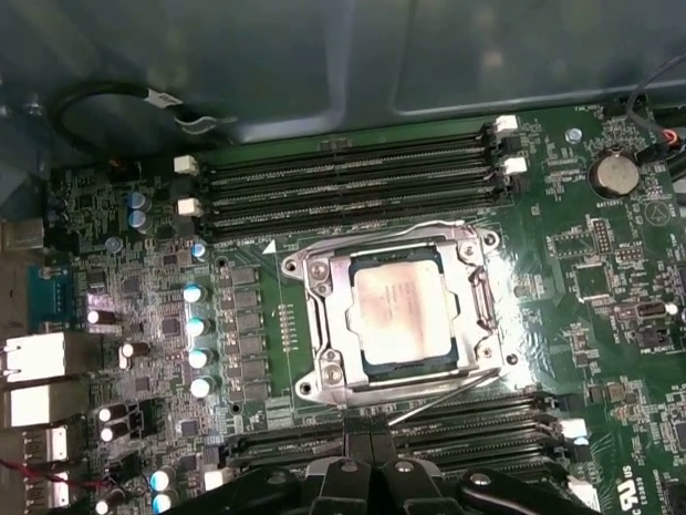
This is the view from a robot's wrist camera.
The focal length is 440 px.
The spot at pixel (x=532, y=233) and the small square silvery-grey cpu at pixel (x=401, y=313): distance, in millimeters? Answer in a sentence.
The segment joining the spot at pixel (x=532, y=233) and the small square silvery-grey cpu at pixel (x=401, y=313) has a length of 77 millimeters.

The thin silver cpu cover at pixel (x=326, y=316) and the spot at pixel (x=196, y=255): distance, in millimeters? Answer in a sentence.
The segment joining the thin silver cpu cover at pixel (x=326, y=316) and the spot at pixel (x=196, y=255) has a length of 66 millimeters.

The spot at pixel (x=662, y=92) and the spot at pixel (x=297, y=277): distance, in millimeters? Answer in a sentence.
The segment joining the spot at pixel (x=662, y=92) and the spot at pixel (x=297, y=277) has a length of 209 millimeters.

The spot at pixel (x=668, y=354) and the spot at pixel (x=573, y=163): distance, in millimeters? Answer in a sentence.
The segment joining the spot at pixel (x=668, y=354) and the spot at pixel (x=573, y=163) has a length of 101 millimeters.

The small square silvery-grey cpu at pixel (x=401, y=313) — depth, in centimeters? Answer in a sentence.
The small square silvery-grey cpu at pixel (x=401, y=313) appears at a camera distance of 19.6 centimeters.

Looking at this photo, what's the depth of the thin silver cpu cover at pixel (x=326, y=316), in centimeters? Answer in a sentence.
The camera is separated from the thin silver cpu cover at pixel (x=326, y=316) by 19.9 centimeters.

